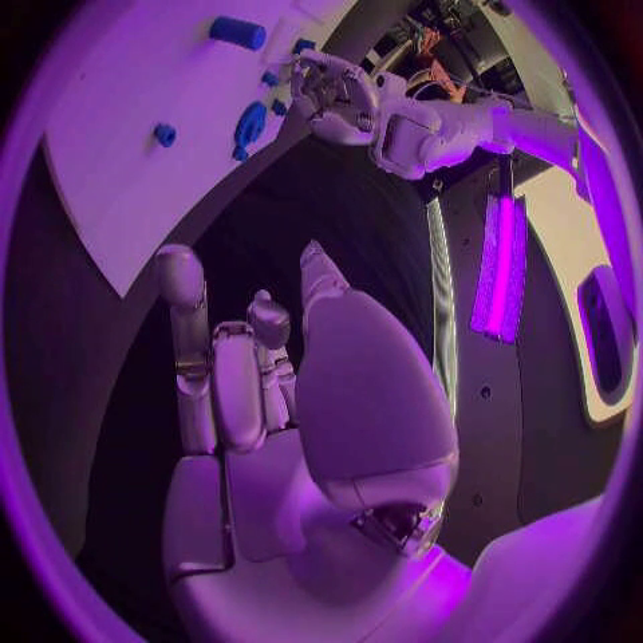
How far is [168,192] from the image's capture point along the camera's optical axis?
139mm

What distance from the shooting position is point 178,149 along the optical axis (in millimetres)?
114

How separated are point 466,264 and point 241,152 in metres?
2.26

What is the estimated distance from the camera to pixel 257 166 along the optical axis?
376 millimetres

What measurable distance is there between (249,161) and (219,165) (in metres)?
0.13

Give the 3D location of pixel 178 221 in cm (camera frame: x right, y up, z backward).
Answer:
(-19.3, 11.2, -19.6)

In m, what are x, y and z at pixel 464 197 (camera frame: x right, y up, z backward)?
(2.131, 1.445, -1.891)

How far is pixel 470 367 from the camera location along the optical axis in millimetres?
1206

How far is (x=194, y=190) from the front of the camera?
19.1cm

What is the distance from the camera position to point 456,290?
1.60 m

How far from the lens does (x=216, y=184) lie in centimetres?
23.9

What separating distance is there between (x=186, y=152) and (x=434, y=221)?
306.0cm

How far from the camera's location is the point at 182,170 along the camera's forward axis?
141mm

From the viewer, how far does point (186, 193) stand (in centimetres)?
17.6

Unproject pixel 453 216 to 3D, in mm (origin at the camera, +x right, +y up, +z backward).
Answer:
(1914, 1189, -1972)

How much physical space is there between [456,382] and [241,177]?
1786 mm
